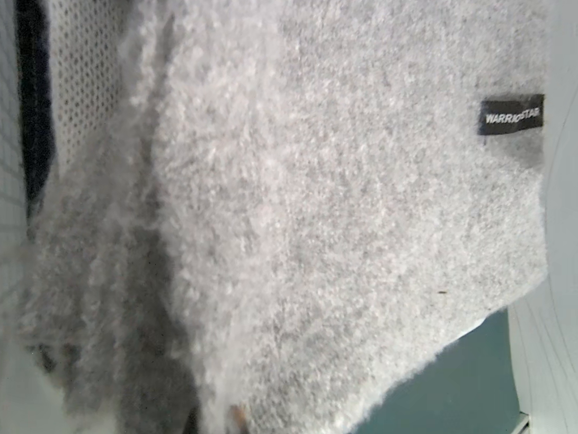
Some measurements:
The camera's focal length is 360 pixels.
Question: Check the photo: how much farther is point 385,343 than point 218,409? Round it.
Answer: roughly 9 centimetres

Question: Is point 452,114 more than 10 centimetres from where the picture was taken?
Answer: yes

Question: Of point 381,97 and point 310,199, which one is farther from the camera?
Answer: point 381,97

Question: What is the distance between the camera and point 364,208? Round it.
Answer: roughly 16 centimetres

